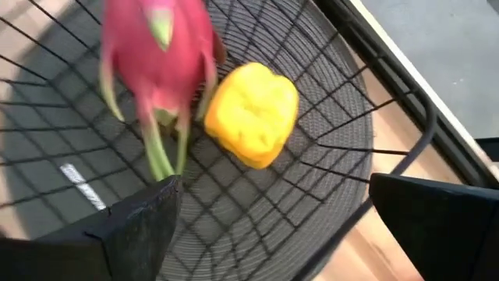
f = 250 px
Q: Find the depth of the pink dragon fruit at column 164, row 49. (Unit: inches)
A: 7.1
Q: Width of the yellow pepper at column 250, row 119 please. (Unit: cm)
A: 6.9
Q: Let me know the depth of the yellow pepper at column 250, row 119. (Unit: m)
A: 0.199
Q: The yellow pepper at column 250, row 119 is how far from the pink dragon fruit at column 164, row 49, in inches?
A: 3.2
